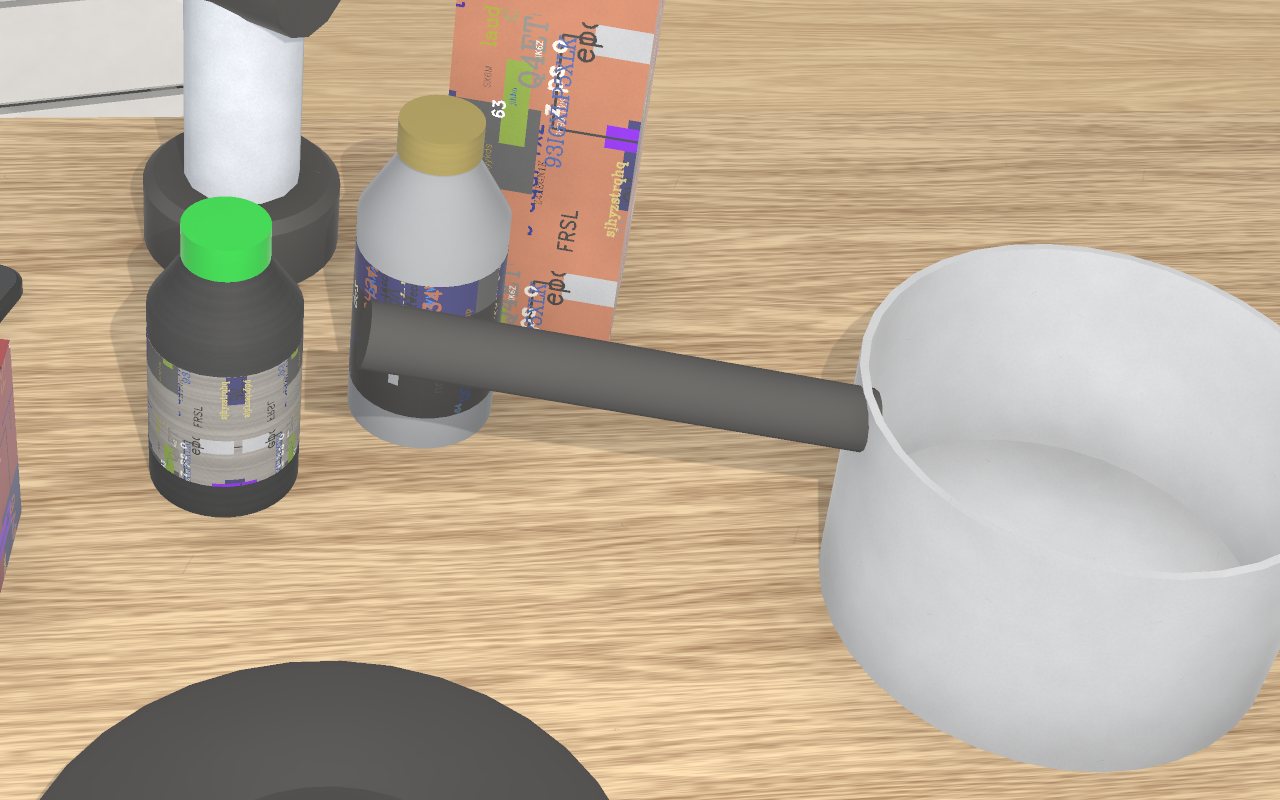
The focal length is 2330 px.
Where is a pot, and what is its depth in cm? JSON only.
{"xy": [1028, 438], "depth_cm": 90.1}
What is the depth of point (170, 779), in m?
0.719
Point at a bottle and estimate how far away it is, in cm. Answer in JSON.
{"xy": [224, 365], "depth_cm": 77.7}
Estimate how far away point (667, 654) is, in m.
0.799
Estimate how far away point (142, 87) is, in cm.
202.5
